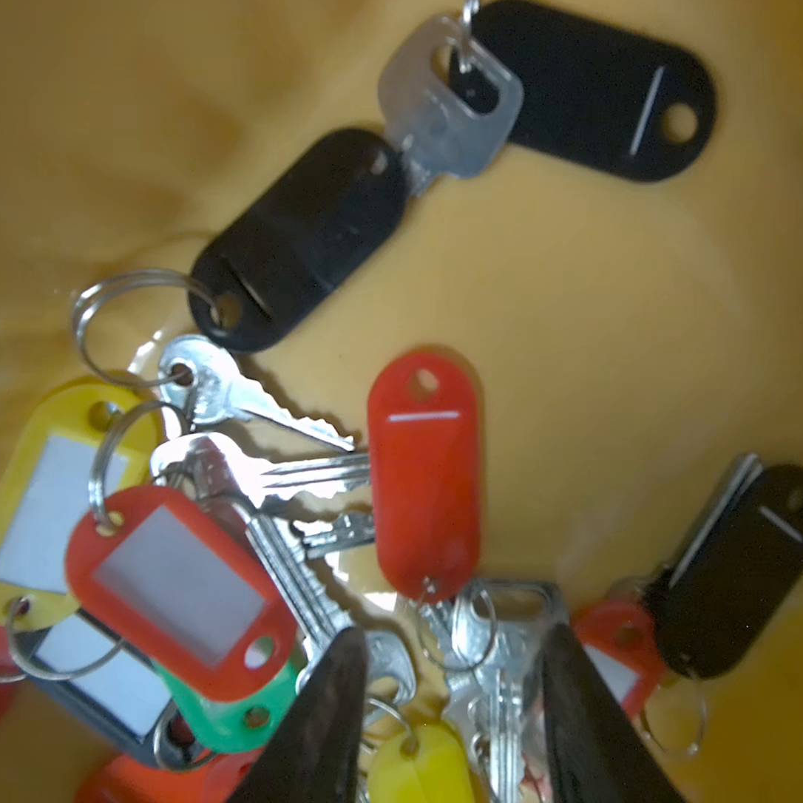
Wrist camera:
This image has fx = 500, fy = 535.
**Question:** How far off are the gripper fingertips from the keys at (188, 575)?
(1) 5.3 cm (2) 7.6 cm
**Answer:** 1

**Question:** Lateral shift needed to align the end effector with the silver key at (498, 657), in cm?
**Answer:** Right: 0.9 cm.

**Question:** Vertical offset of the silver key at (498, 657) w.r.t. gripper axis, gripper frame. I need it in cm.
**Answer:** Down: 1.5 cm.

**Question:** Approach-axis distance from fingertips to the silver key at (498, 657), please. I need it in cm.
**Answer:** 0.7 cm.

